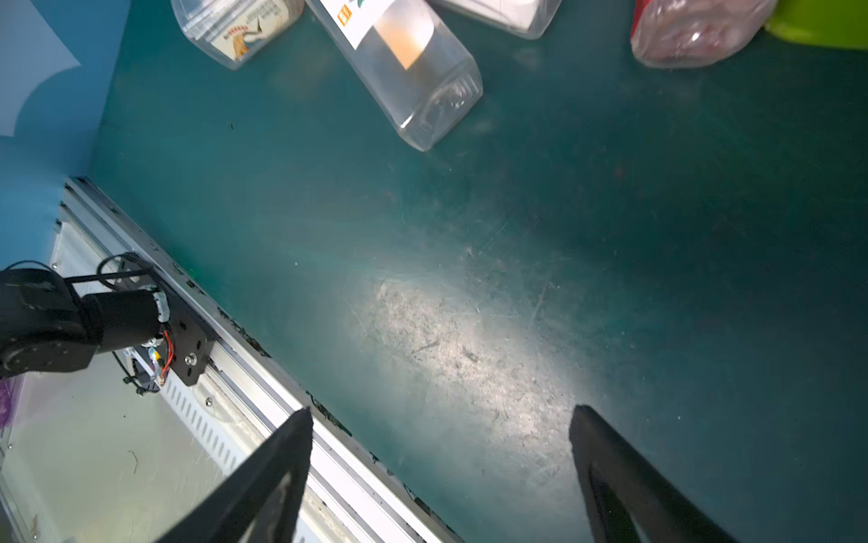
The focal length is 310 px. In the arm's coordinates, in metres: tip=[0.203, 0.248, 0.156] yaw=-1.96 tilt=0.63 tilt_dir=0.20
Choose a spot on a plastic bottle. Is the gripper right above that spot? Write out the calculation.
Plastic bottle: at (414, 64)
Where the gripper would land: (505, 332)
Error right in the image ≈ -0.052 m
Error up in the image ≈ 0.175 m
Image right, in the arm's axes = (cos(yaw), sin(yaw)) = (cos(-1.96), sin(-1.96)) = (-0.379, -0.925)
Image up, in the arm's axes = (-sin(yaw), cos(yaw)) = (0.925, -0.379)
Move = error right × image right + error up × image up = -0.052 × (-0.379, -0.925) + 0.175 × (0.925, -0.379) = (0.182, -0.018) m
Goal = tip + move = (0.203, 0.248) + (0.182, -0.018) = (0.385, 0.230) m
Distance to move = √(0.182² + (-0.018)²) = 0.183 m
Lined up (within 0.02 m)? 0.183 ≥ 0.02, so no
